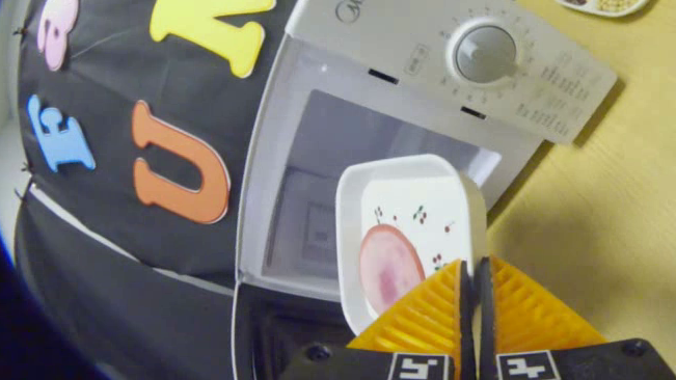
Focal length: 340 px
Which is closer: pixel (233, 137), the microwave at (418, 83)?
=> The microwave at (418, 83)
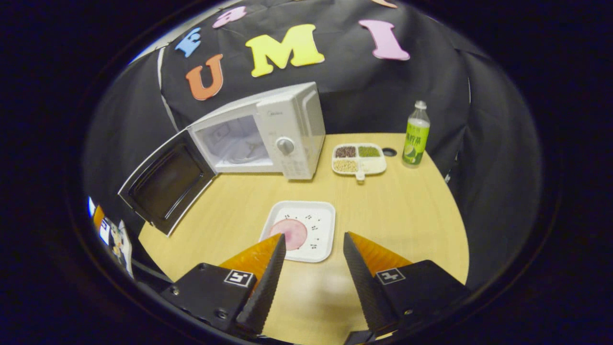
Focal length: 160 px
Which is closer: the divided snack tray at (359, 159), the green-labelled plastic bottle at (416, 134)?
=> The green-labelled plastic bottle
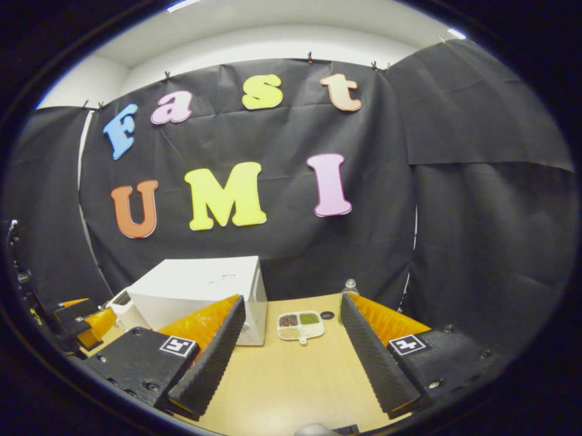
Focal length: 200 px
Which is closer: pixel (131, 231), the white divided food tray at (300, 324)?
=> The white divided food tray at (300, 324)
